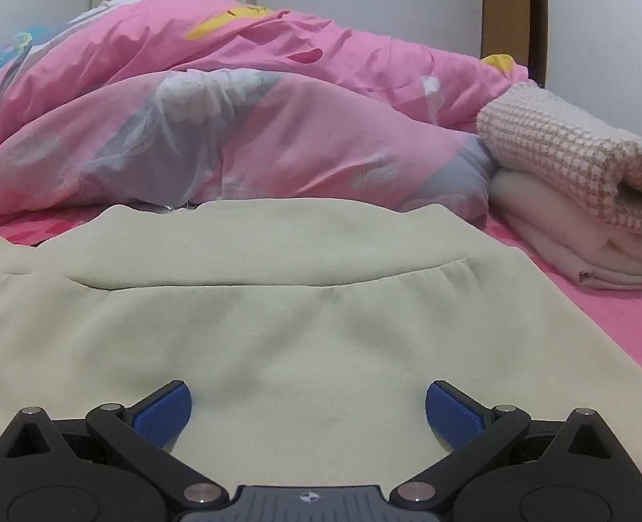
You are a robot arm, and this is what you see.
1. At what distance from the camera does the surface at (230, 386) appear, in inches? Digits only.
5.5
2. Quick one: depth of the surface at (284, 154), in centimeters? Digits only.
37.7
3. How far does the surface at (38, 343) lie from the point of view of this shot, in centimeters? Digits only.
13.4
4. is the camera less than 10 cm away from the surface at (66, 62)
Nope.
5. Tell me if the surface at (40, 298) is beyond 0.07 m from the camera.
Yep.
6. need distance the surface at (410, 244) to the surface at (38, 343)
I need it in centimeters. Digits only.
20.5
